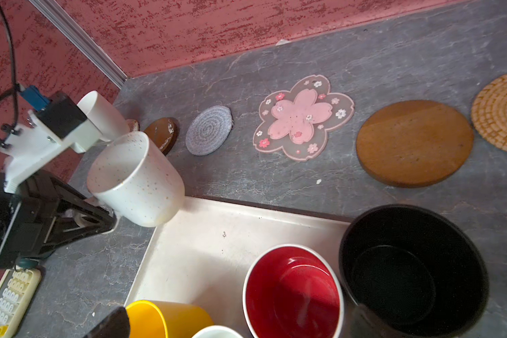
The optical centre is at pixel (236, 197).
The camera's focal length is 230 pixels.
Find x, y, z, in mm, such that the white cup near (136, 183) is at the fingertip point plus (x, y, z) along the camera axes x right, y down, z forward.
(-115, -62, 165)
